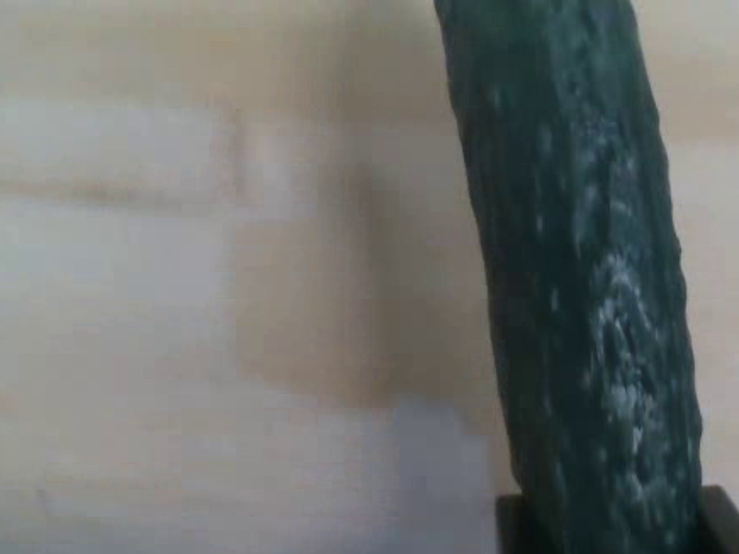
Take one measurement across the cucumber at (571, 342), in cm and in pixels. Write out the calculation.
Actual span ≈ 3.2 cm
Opposite edges: (494, 355), (687, 323)
Span in pixels = √((687 − 494)² + (355 − 323)²) = 196 px
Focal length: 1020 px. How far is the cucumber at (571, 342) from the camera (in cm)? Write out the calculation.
Distance from the camera = focal length × actual span / span in pixels = 1020 × 3.2 / 196 = 16.7 cm
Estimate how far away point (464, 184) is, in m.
0.258
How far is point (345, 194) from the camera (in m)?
0.254
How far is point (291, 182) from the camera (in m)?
0.252
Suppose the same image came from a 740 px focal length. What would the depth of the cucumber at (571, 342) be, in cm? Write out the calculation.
Distance from the camera = focal length × actual span / span in pixels = 740 × 3.2 / 196 = 12.1 cm
